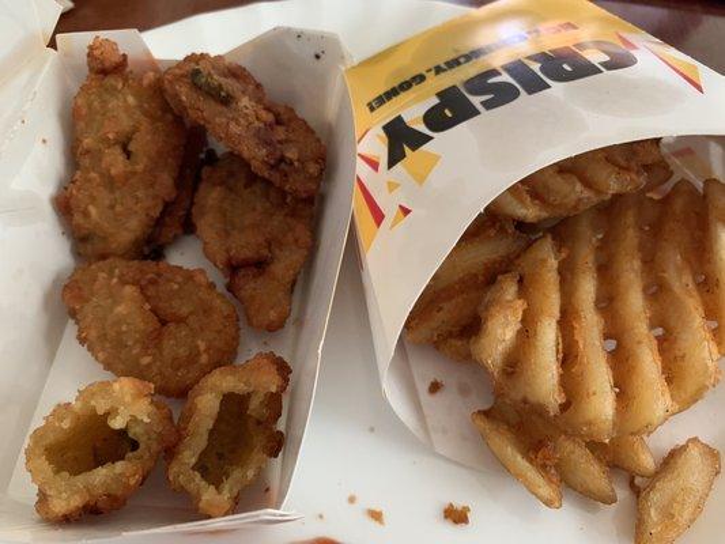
the waffle fry at (612, 314) physical width = 5.2 cm.
